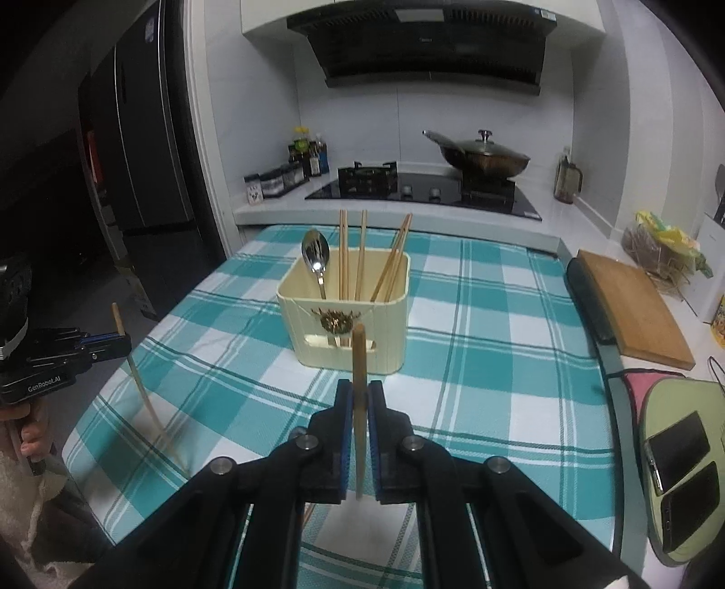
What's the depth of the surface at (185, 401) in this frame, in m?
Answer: 0.359 metres
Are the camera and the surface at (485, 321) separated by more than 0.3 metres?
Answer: yep
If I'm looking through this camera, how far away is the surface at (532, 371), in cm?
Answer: 35.2 centimetres
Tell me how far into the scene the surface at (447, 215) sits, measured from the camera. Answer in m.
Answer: 0.685 metres
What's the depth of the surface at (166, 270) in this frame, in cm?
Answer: 116.6 centimetres
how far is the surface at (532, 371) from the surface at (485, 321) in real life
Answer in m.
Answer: 0.125 metres
